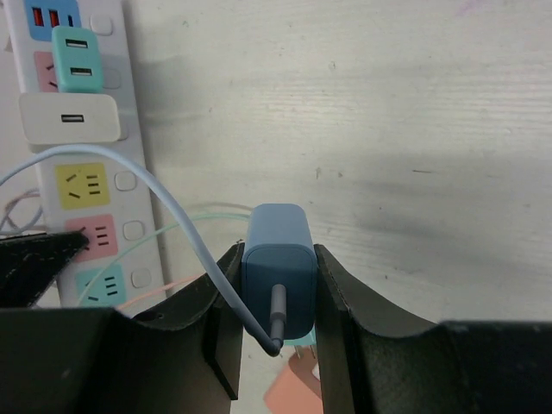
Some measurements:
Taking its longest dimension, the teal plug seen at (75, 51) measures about 4.5 centimeters.
